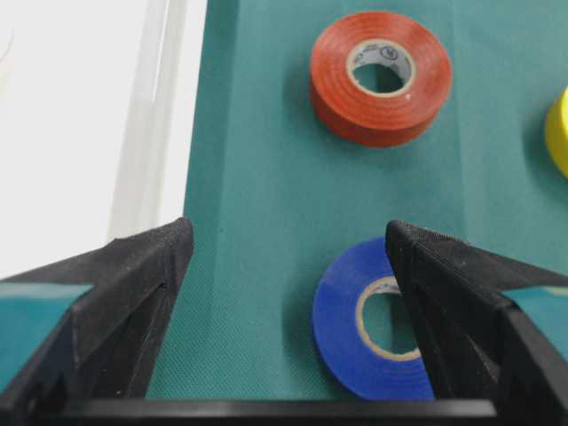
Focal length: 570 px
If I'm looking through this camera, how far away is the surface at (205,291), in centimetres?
26.4 centimetres
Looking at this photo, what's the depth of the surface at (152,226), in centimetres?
23.5 centimetres
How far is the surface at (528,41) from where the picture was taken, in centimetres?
32.9 centimetres
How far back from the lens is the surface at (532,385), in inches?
3.4 inches
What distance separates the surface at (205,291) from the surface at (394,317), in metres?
0.089 metres
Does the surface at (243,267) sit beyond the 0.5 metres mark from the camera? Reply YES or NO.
NO
